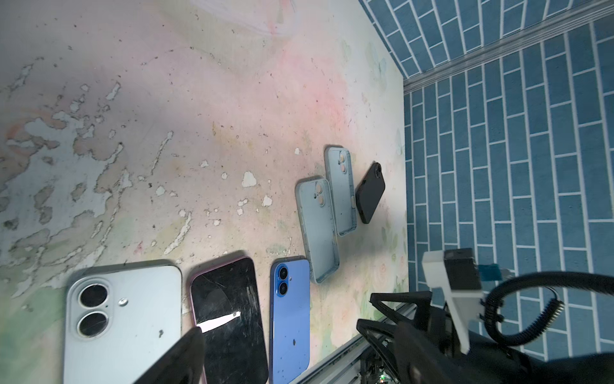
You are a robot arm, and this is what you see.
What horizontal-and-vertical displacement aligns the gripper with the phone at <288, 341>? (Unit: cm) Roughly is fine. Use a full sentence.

Move the gripper 1 centimetre to the left and 19 centimetres down.

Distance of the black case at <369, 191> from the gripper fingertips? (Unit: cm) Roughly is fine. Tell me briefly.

Something like 43 centimetres.

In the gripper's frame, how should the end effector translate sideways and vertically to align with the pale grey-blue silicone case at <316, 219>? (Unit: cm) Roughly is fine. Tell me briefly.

Move 3 centimetres to the right and 8 centimetres down.

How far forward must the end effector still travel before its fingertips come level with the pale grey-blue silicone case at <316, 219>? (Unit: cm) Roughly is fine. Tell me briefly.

It's 24 centimetres.

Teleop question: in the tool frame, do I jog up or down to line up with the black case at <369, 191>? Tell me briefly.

Move the gripper down.

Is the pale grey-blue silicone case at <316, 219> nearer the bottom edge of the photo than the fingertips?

No.

